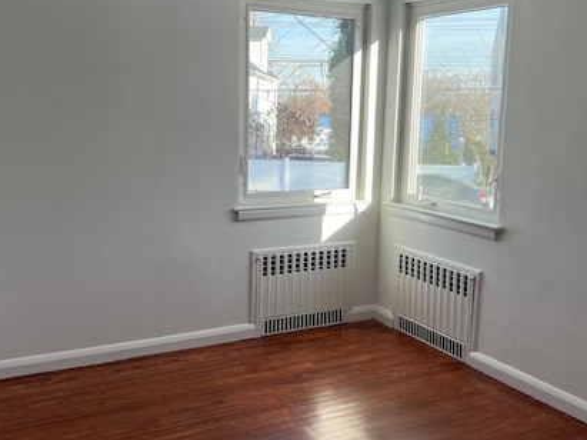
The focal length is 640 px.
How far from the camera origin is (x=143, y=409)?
295cm

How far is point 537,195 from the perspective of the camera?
10.00ft

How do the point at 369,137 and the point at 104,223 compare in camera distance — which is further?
the point at 369,137

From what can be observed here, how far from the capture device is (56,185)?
3.16 m

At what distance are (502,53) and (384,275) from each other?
1574 mm

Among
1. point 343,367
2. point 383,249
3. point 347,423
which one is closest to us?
point 347,423

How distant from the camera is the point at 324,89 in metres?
3.84

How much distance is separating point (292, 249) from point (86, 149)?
1330 mm

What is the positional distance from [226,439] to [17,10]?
2157 millimetres

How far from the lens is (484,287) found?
338 cm

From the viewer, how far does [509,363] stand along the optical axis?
10.8ft

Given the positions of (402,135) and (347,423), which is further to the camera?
(402,135)

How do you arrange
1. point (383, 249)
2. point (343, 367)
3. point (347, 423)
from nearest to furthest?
point (347, 423)
point (343, 367)
point (383, 249)

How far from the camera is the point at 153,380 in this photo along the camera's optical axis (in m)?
3.25

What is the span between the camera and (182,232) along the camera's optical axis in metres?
3.52

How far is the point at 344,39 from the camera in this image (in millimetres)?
3861

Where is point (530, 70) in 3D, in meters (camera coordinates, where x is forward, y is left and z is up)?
(3.02, -1.14, 0.72)

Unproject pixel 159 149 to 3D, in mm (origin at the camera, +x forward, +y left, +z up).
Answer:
(3362, 713, 376)

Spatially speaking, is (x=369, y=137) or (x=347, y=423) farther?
(x=369, y=137)

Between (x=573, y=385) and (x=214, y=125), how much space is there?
86.6 inches

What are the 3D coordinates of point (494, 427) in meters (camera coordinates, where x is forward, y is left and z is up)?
(2.85, -0.89, -0.91)

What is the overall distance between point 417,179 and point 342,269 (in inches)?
29.0

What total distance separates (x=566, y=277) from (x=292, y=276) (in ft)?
5.13
